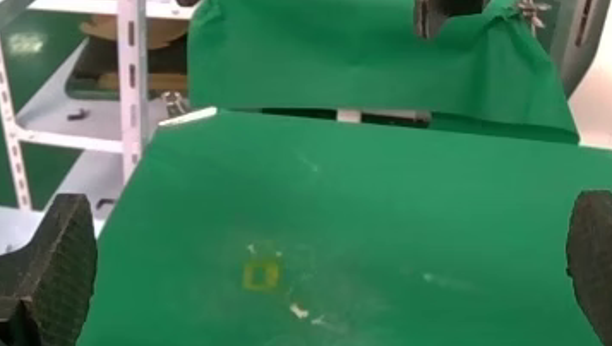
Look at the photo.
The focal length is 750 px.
1. For the point at column 258, row 12 and the point at column 600, row 59, whose distance to the camera is larger?
The point at column 600, row 59, it's more distant.
2. How far from the point at column 136, row 184 is the point at column 0, row 143?
Roughly 1.87m in a straight line.
3. By what amount is the point at column 0, row 143 deeper than the point at column 211, row 192?
I'd say 1.67m.
4. Between the point at column 139, row 158 and the point at column 91, row 156, which is nearer the lens?
Pretty sure it's the point at column 139, row 158.
5. Range to the point at column 136, row 184?
It's roughly 0.79m from the lens.
6. Using depth, how far is the point at column 139, row 158 from the point at column 211, row 192?
Just about 0.16m.
